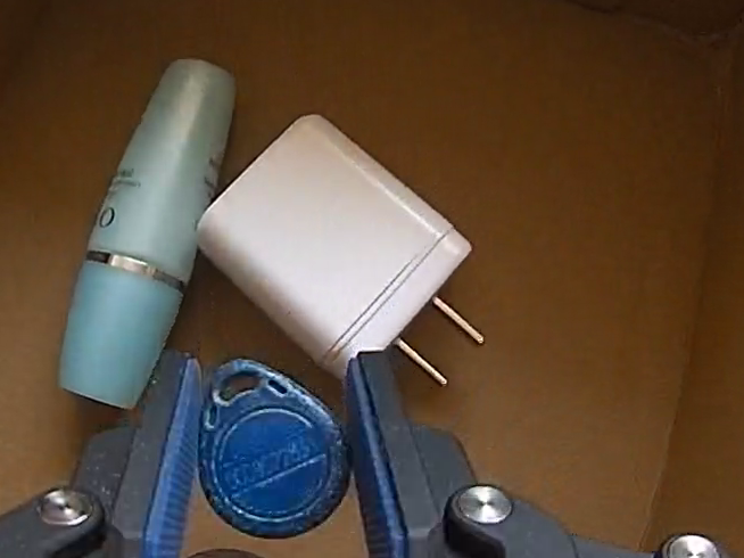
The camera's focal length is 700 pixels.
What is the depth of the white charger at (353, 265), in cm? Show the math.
True size ≈ 4.1 cm
Opposite edges: (290, 336), (416, 196)
Size in the image = √((416 − 290)² + (336 − 196)²) = 188 px
Distance = focal length × true size ÷ size in the image = 700 × 4.1 ÷ 188 = 15.3 cm
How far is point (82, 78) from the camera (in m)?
0.198
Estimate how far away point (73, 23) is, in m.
0.204
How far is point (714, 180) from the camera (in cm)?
17.5
